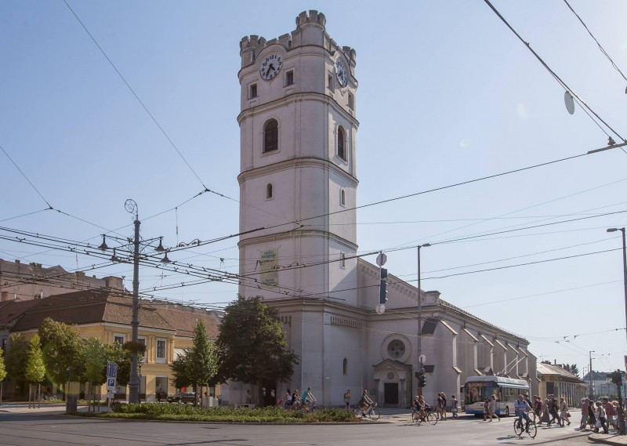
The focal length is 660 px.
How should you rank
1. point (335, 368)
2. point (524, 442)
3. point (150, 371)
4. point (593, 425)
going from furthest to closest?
point (150, 371) > point (335, 368) > point (593, 425) > point (524, 442)

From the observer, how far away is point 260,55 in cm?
5594

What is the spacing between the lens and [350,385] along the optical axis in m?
52.0

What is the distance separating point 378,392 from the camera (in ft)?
175

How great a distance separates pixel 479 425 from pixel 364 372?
19763mm

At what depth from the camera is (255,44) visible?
57.6 metres

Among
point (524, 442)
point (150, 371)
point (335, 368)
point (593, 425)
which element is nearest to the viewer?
point (524, 442)

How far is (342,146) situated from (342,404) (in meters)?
20.9

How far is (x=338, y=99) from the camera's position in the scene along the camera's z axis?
55.2 m

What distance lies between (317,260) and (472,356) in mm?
19377

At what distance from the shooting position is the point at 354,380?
52750mm

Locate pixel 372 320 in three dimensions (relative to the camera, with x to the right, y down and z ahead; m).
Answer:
(4.92, 8.09, 55.31)

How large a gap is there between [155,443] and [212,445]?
157 centimetres

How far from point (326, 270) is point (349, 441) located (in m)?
29.9

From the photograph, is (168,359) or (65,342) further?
(168,359)

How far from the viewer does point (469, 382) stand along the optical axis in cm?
4747

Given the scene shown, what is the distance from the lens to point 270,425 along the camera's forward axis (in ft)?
97.6

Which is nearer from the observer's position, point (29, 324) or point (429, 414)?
point (429, 414)

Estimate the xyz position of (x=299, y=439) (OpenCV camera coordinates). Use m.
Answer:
(-0.46, 6.84, 21.03)

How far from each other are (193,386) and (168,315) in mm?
23450

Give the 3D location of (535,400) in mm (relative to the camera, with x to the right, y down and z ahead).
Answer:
(13086, 10432, 39156)

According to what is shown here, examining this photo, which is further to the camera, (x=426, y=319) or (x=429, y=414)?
(x=426, y=319)

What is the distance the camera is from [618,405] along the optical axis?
32156mm
